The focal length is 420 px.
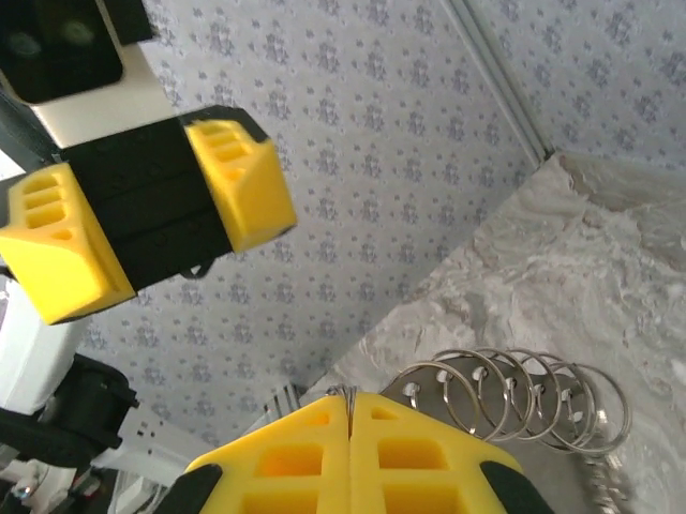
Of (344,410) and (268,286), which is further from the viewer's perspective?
(268,286)

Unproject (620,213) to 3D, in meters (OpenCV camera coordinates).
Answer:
(0.420, -0.067, 0.632)

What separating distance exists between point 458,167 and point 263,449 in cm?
84.2

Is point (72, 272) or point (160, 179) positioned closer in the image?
point (72, 272)

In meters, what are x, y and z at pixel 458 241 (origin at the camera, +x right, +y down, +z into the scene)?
(0.248, -0.035, 0.911)

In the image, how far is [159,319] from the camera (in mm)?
762

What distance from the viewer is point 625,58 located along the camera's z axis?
1.855 ft

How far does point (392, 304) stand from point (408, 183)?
26.5cm

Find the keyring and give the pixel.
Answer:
(434, 383)

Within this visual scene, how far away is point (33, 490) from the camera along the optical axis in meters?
1.162

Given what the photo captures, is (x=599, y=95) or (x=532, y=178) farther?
(x=532, y=178)

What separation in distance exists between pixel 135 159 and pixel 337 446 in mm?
160

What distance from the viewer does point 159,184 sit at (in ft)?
0.613

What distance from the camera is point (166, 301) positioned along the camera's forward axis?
0.754 meters

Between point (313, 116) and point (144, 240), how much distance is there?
588mm

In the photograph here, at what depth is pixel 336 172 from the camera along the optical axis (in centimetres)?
77.2

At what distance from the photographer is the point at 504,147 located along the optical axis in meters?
0.862

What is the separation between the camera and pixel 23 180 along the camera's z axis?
0.485 feet
